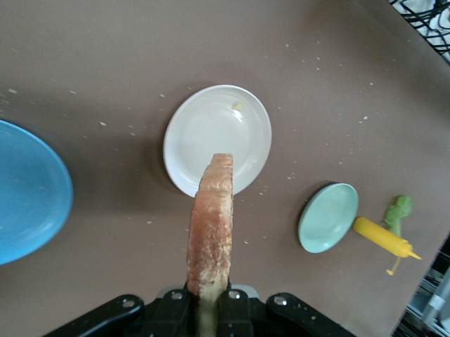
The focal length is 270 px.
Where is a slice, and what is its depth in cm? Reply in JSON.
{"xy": [209, 235], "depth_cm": 11.8}
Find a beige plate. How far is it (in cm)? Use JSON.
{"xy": [247, 116], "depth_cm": 48.2}
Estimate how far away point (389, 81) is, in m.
0.654
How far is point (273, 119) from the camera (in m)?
0.521
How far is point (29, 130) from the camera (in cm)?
33.9
